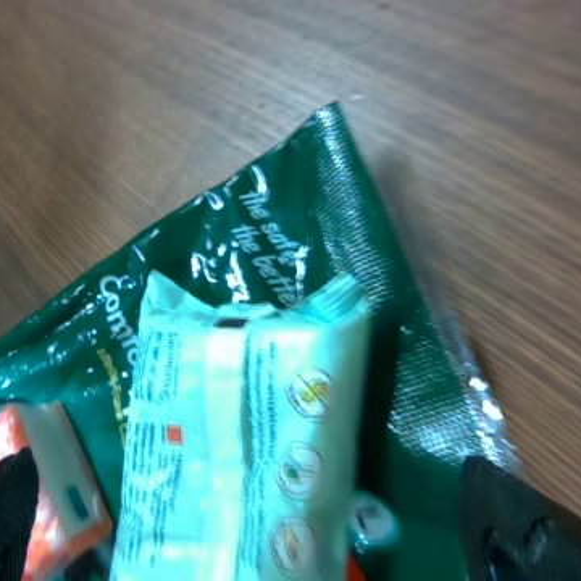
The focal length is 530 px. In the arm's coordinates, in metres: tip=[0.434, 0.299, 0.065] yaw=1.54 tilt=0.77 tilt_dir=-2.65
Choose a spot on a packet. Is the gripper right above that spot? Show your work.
Packet: at (246, 394)
Spot straight below the gripper: (317, 461)
Offset right in the picture ≈ -0.019 m
Offset up in the picture ≈ 0.016 m
Picture right, in the arm's axes = (cos(yaw), sin(yaw)) = (cos(1.54), sin(1.54)) = (0.031, 1.000)
Picture up, in the arm's axes = (-sin(yaw), cos(yaw)) = (-1.000, 0.031)
Move = offset right · picture right + offset up · picture up = -0.019 · (0.031, 1.000) + 0.016 · (-1.000, 0.031) = (-0.017, -0.019) m
New position = tip + move = (0.434, 0.299) + (-0.017, -0.019) = (0.417, 0.280) m
Distance to move = √((-0.017)² + (-0.019)²) = 0.025 m
Lined up (within 0.02 m)? 0.025 ≥ 0.02, so no
